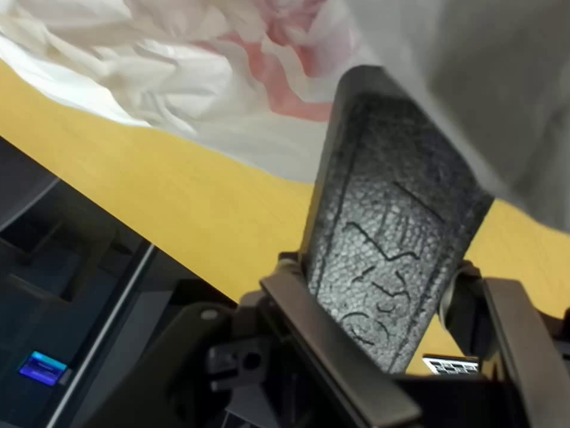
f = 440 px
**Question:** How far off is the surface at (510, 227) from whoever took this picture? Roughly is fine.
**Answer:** 45 centimeters

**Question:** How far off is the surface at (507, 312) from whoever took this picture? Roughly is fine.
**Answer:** 12 centimeters

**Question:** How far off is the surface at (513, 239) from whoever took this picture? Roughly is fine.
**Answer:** 46 centimeters

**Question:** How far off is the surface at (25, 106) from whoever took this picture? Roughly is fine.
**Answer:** 56 centimeters

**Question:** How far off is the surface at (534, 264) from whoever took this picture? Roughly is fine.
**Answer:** 48 centimeters

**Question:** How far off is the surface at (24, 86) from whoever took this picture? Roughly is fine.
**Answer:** 52 centimeters

